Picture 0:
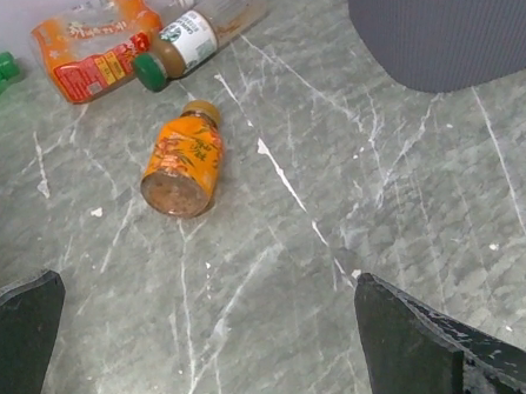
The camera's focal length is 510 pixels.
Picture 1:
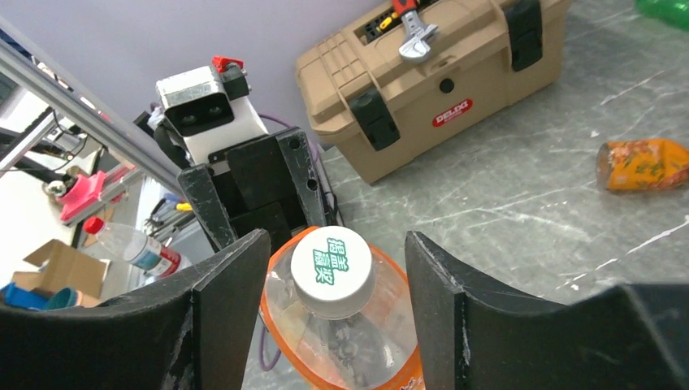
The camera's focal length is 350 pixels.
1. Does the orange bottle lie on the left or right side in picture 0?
left
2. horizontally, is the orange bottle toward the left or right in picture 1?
right
